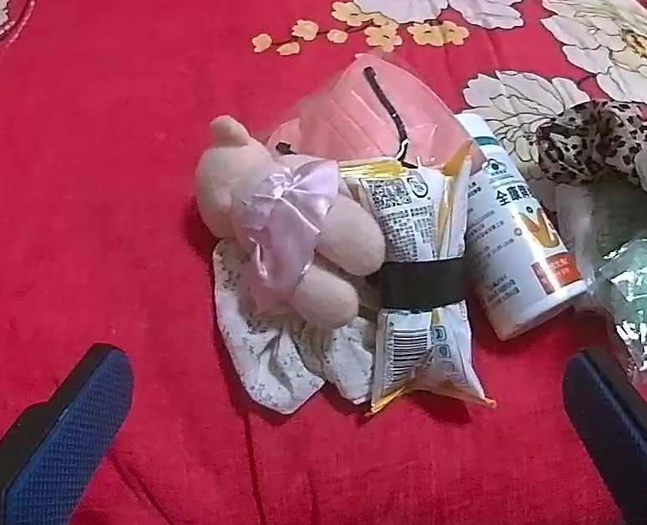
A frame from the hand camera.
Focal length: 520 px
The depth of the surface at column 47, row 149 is 0.283 m.
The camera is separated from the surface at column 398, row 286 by 0.205 m.
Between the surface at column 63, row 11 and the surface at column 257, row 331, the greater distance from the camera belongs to the surface at column 63, row 11.
